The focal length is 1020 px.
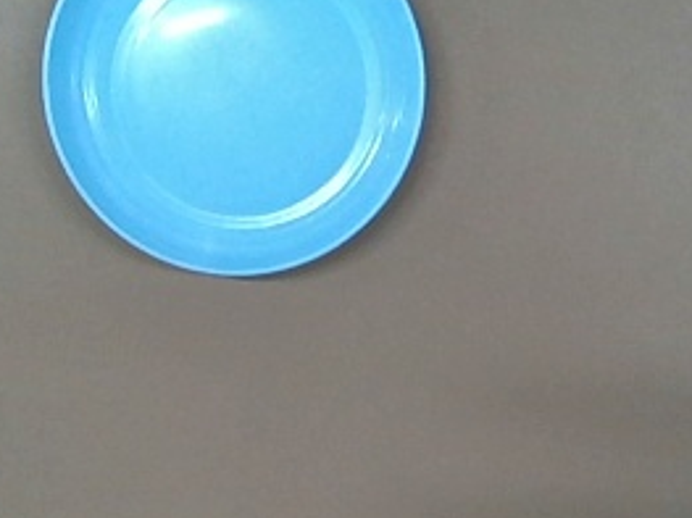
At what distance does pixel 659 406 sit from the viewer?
57.6 centimetres

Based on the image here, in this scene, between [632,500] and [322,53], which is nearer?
[322,53]

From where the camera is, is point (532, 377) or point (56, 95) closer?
point (56, 95)

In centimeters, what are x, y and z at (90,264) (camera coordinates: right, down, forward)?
(-14.2, 0.3, 56.7)

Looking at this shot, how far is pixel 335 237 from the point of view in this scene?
1.793ft

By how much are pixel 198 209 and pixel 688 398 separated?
0.968 feet

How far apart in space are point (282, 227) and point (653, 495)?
26.4 centimetres

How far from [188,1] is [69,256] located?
0.153 m

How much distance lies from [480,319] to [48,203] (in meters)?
0.247

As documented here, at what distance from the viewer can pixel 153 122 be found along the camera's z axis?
1.804 feet

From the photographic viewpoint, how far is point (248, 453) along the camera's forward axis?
0.579 metres

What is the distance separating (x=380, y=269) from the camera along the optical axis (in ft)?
1.859

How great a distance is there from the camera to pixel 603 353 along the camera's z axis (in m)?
0.572

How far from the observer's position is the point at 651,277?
0.567m

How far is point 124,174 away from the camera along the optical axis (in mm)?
549

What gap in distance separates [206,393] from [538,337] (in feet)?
0.622

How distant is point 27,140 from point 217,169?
10.6cm

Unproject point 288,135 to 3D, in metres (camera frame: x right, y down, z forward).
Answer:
(-0.031, -0.066, 0.551)

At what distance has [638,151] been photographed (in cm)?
55.9

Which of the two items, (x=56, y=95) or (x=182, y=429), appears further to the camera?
(x=182, y=429)

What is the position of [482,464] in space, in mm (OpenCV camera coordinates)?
(78, 118, 580)
